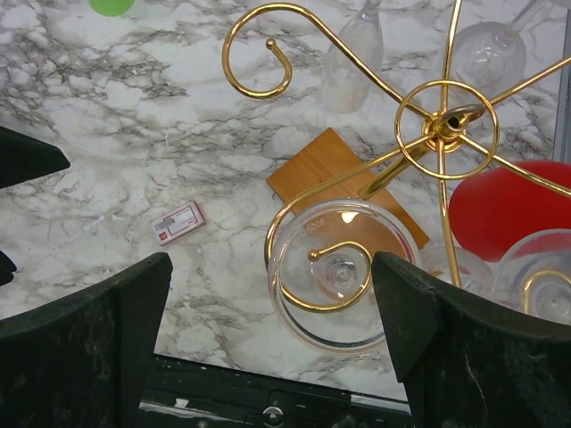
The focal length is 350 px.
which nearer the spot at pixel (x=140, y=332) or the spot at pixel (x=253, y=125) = spot at pixel (x=140, y=332)
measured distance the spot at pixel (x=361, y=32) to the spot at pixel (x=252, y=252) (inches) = 12
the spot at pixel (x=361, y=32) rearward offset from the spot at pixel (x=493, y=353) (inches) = 8
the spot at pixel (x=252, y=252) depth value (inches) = 20
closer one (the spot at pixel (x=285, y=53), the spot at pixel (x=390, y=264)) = spot at pixel (x=390, y=264)
